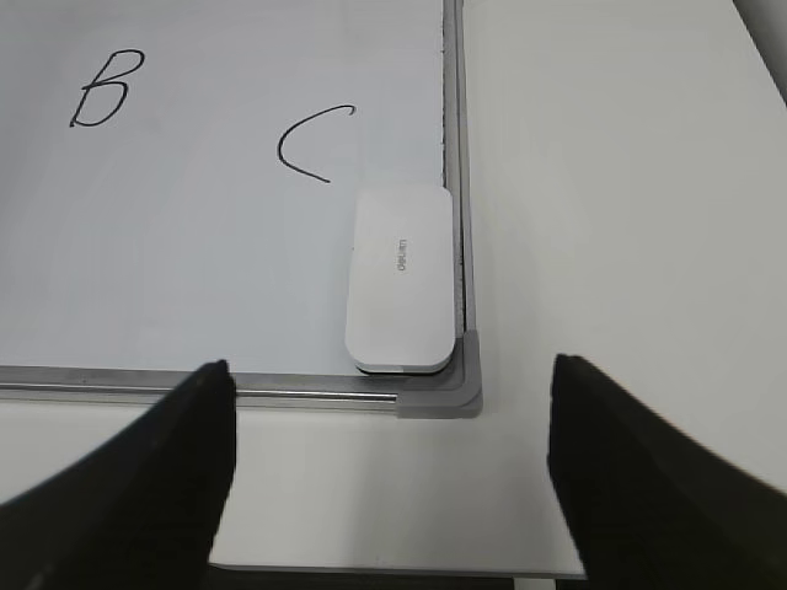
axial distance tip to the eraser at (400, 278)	21.9 centimetres.
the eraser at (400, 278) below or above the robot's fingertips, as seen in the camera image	Above.
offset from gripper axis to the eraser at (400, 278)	Right 1.0 centimetres / down 7.5 centimetres.
